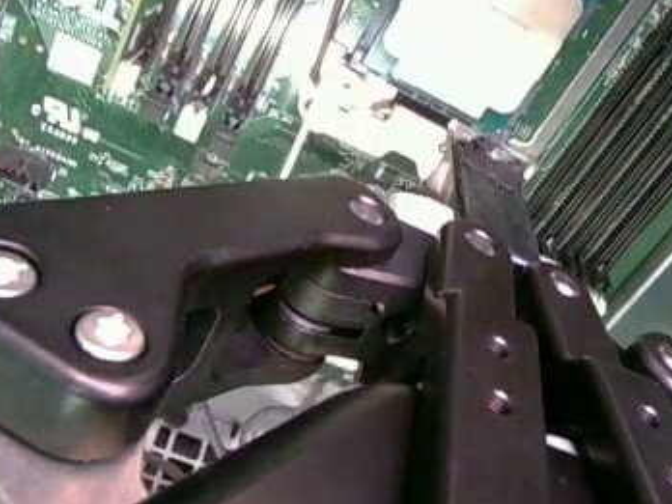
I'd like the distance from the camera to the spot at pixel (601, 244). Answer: approximately 0.240 m
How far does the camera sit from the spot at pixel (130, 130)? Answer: approximately 0.236 m
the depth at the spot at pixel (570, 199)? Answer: approximately 0.230 m
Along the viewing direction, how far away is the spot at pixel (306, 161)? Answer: approximately 0.237 m
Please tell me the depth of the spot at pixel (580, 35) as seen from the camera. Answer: approximately 0.204 m
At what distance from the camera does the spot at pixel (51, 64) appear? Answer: approximately 0.226 m
